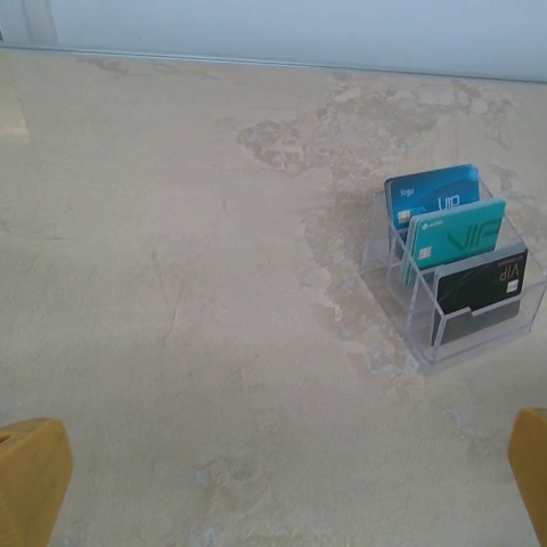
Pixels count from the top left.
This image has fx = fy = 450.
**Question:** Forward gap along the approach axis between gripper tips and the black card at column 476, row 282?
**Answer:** ~20.5 centimetres

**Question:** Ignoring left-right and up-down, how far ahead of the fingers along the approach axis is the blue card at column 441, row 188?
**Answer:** ~25.6 centimetres

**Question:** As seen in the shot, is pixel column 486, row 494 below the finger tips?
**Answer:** yes

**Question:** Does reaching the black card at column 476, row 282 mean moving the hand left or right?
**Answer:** right

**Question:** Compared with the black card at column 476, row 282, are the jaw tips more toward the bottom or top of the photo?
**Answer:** bottom

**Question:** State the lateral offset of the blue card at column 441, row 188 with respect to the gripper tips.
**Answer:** right by 11.7 centimetres

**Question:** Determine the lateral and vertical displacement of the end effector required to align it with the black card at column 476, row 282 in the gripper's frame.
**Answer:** right by 13.4 centimetres; down by 7.0 centimetres

